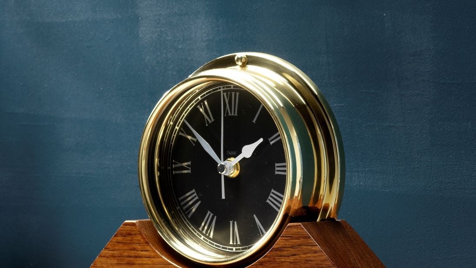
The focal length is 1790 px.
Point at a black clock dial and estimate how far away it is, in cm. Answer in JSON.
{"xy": [224, 169], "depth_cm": 111.1}
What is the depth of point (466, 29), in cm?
120.2
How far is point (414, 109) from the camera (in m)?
1.22
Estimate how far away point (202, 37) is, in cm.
130.2
